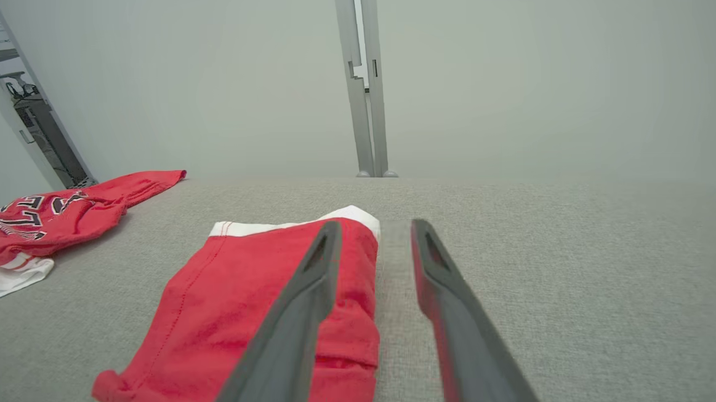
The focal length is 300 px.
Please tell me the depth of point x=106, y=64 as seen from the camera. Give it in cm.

Close to 80.2 cm.

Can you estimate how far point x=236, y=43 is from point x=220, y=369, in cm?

I'd say 72.5 cm.

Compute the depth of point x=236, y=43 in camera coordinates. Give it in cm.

Roughly 69.6 cm.

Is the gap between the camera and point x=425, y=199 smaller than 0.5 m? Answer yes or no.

yes

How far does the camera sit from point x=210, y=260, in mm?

It's roughly 236 mm from the lens.

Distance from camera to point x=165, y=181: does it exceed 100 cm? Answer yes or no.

no

